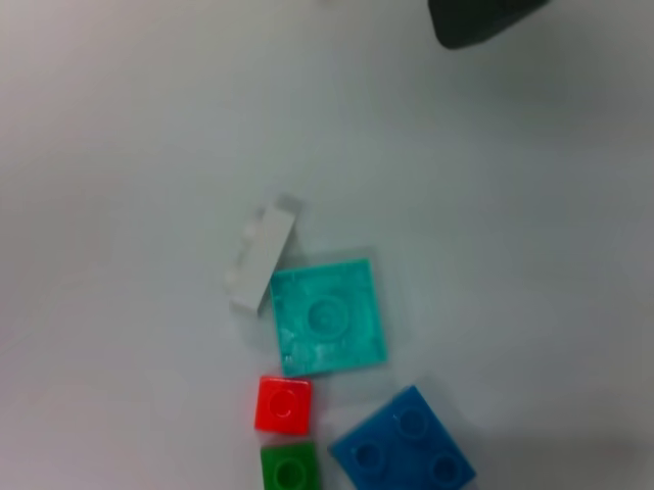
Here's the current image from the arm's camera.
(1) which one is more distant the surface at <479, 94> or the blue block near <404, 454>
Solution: The surface at <479, 94>
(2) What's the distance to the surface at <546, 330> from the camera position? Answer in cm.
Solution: 20.1 centimetres
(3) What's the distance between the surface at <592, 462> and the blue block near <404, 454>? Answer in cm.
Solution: 6.1 centimetres
